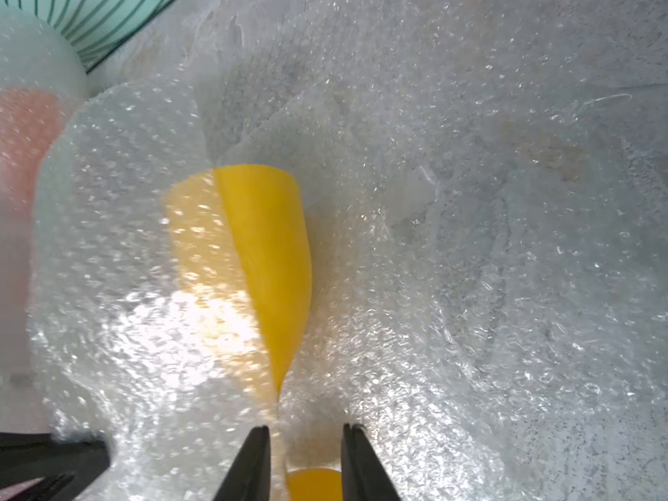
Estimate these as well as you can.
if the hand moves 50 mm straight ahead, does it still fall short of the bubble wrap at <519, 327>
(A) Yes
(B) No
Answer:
A
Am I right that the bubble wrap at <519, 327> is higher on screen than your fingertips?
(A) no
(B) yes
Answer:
B
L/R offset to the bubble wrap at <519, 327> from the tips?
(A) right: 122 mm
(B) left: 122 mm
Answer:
A
